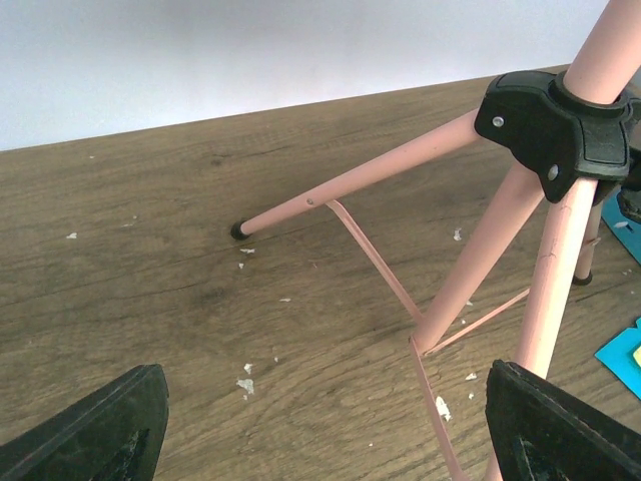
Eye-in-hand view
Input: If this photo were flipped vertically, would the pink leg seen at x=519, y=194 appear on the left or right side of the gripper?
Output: Right
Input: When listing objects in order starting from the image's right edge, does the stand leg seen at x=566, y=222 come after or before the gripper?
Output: Before
